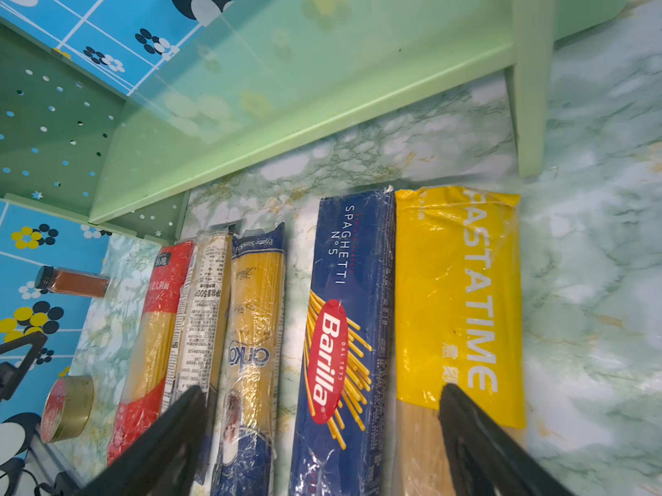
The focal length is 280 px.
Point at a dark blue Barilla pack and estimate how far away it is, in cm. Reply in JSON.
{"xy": [339, 431], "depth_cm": 19.3}
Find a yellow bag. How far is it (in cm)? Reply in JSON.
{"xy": [457, 243], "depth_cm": 19.5}
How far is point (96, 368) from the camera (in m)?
0.527
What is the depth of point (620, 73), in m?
0.191
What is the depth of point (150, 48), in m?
0.586
